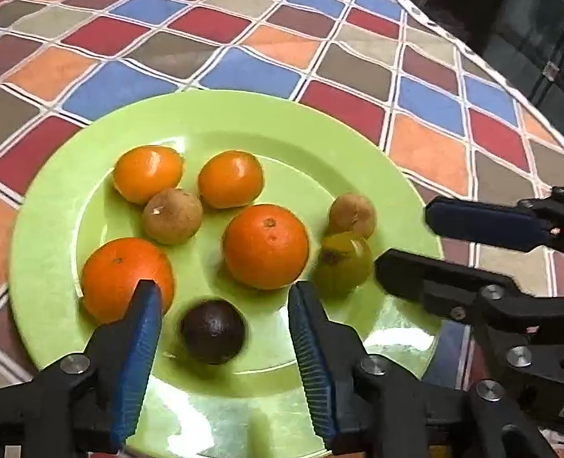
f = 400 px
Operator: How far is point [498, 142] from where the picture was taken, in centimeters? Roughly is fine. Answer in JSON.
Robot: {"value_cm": 33}
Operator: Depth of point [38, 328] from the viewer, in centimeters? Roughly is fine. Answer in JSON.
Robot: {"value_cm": 14}
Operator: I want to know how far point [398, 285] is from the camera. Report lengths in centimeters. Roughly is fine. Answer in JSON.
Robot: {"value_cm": 14}
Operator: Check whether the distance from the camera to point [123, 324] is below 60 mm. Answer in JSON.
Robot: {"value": false}
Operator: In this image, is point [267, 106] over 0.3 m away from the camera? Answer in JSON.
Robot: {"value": false}
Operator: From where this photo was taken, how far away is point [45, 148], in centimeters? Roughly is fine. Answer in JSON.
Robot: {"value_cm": 22}
